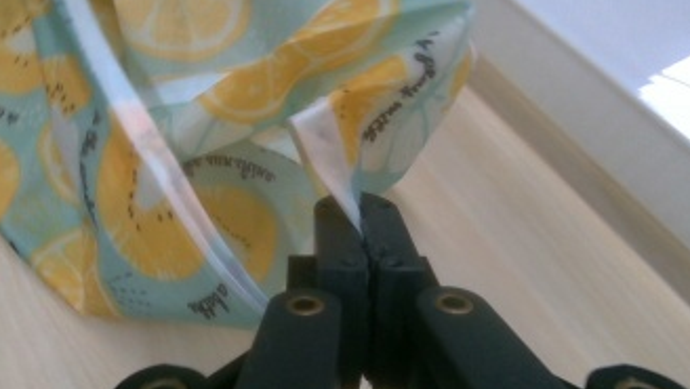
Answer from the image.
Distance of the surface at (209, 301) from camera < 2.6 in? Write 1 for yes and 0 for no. 0
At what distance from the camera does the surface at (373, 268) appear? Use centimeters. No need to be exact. ~8 cm.
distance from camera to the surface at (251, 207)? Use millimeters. ~127 mm.
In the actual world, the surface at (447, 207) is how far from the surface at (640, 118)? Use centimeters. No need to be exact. ~10 cm.
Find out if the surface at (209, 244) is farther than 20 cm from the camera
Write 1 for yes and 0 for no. 0
